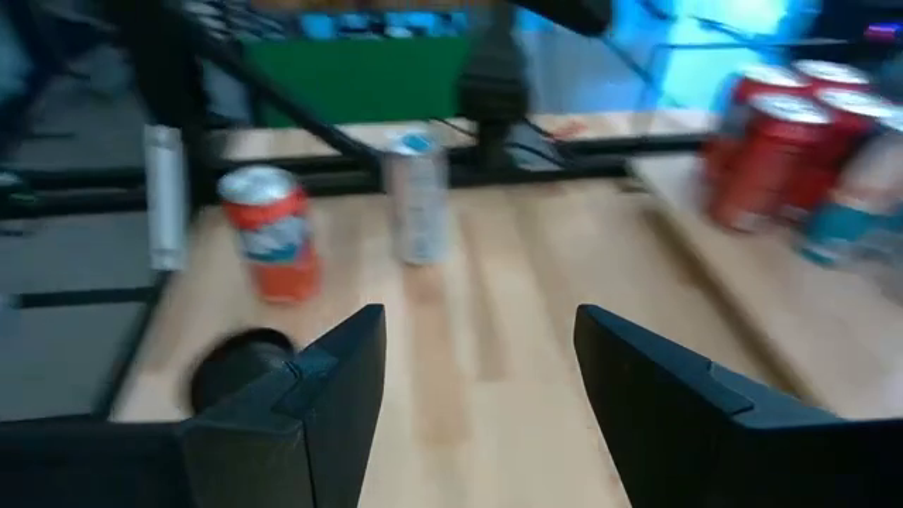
(1) Ignore everything else; how wide is the tall silver can near <415, 160>?
Solution: About 5.4 cm.
(2) The tall silver can near <415, 160>, length end to end?
Solution: About 13.5 cm.
